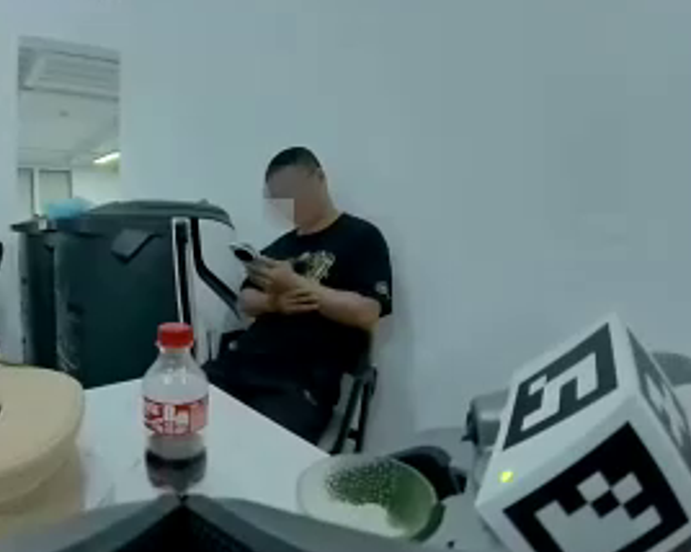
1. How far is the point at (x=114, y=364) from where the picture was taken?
110 cm.
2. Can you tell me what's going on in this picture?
A person in a black T-shirt sits against a pale wall looking at a phone, behind a white table holding a red-capped bottle, a green and white rounded object and a box with black-and-white markers.
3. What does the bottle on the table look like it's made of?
It looks like clear plastic.
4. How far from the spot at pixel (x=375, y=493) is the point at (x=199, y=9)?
230 cm.
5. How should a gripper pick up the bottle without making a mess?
Grip it gently around the middle and keep it upright, since it has dark liquid in the bottom and squeezing could crush it.
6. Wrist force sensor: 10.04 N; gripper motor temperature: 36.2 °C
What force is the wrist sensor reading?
10.04 N
